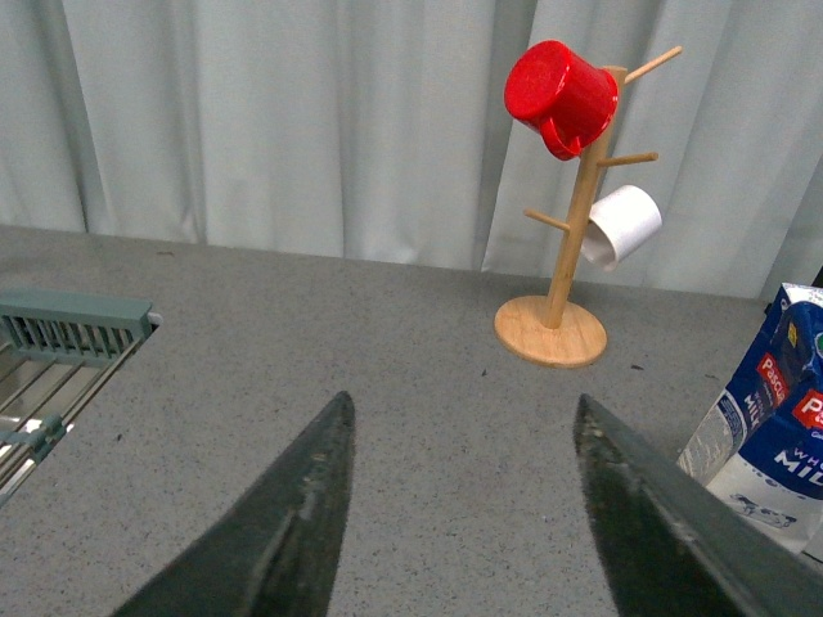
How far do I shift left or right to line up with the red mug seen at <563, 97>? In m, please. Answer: 0.112 m to the right, more or less.
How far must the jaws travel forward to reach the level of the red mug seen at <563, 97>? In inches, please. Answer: About 14.1 in.
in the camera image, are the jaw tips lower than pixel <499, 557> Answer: No.
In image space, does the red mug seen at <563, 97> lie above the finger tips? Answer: Yes.
